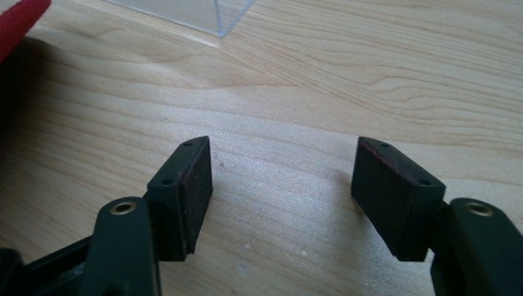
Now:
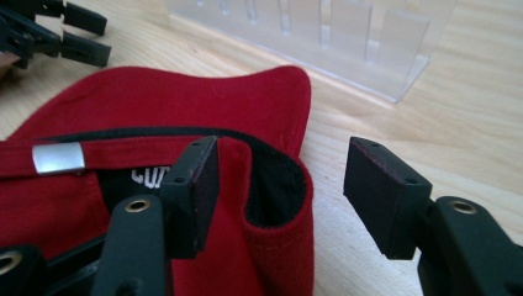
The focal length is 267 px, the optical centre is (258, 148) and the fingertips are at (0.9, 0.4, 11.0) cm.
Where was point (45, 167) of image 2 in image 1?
out of view
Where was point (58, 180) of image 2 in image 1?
out of view
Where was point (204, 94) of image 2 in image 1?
out of view
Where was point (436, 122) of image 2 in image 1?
[269, 57]
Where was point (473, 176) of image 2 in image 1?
[309, 122]
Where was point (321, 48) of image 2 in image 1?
out of view
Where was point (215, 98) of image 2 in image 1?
out of view
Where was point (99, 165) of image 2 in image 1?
out of view
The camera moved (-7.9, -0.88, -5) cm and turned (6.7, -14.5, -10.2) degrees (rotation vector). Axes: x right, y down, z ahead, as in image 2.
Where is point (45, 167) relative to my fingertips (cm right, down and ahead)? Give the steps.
In image 1: out of view, so can't triangulate
Estimated depth ≈ 14.5 cm
Right of the camera = (x - centre x) * depth / focal length = (45 - 258) * 14.5 / 267 = -11.6 cm
Down from the camera = (y - centre y) * depth / focal length = (167 - 148) * 14.5 / 267 = 1.0 cm
Offset = (right, down, depth) - fingertips = (-11.6, 1.0, 14.5) - (0.9, 0.4, 11.0) = (-12.5, 0.6, 3.5) cm
Would the fingertips close on that exact spot? no
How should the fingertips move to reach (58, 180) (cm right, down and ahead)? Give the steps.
In image 1: out of view, so can't triangulate
Estimated depth ≈ 14.7 cm
Right of the camera = (x - centre x) * depth / focal length = (58 - 258) * 14.7 / 267 = -11.0 cm
Down from the camera = (y - centre y) * depth / focal length = (180 - 148) * 14.7 / 267 = 1.8 cm
Offset = (right, down, depth) - fingertips = (-11.0, 1.8, 14.7) - (0.9, 0.4, 11.0) = (-11.9, 1.4, 3.7) cm
Would the fingertips close on that exact spot? no
